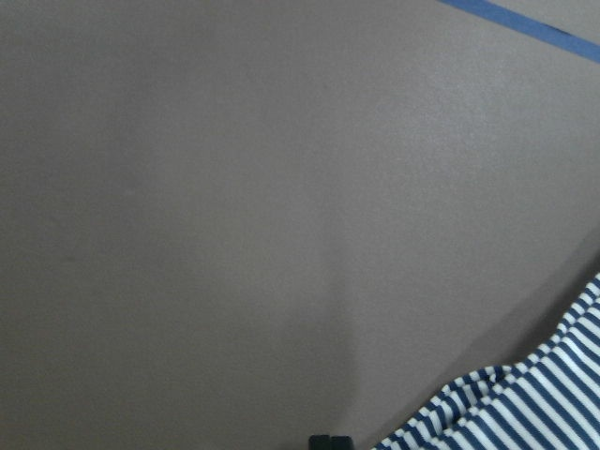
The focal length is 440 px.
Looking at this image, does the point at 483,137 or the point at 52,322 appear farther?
the point at 483,137

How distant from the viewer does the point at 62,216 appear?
0.539ft

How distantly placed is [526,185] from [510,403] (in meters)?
0.094

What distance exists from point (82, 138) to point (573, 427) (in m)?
0.215

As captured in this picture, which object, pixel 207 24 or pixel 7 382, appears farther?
pixel 207 24

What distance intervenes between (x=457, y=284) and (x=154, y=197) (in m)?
0.128

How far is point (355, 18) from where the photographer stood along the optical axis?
200 millimetres

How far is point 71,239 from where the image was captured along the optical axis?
0.535 ft

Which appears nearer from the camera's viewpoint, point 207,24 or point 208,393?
point 208,393

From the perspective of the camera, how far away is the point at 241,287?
0.169 metres

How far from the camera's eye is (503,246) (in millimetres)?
188

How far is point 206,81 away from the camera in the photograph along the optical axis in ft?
0.601

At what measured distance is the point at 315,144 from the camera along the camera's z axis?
18.5cm

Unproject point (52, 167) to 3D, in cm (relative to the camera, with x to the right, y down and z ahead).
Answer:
(-9.5, -2.3, 16.7)

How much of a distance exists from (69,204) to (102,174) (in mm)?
16

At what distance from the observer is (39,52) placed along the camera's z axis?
175 millimetres

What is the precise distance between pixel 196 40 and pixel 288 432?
0.163m

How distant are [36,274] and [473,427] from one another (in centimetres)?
16.9

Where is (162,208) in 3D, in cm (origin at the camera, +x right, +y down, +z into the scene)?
(-5.4, -0.7, 17.0)

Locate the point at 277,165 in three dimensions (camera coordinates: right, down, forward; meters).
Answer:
(-0.010, -0.026, 0.180)

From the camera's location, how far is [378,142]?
189 mm
